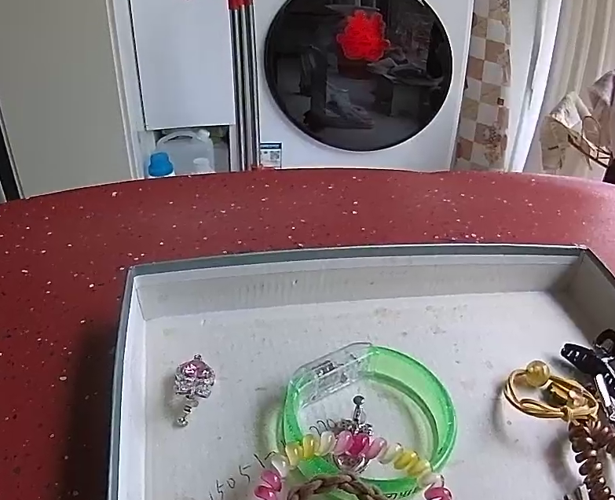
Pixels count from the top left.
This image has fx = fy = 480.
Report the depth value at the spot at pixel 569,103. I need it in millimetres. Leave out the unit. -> 971
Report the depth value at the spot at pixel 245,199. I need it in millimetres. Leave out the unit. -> 373
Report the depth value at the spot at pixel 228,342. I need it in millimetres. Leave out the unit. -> 234
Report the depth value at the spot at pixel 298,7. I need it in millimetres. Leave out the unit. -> 1076
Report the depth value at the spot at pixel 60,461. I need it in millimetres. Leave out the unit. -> 173
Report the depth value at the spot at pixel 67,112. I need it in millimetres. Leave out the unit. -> 849
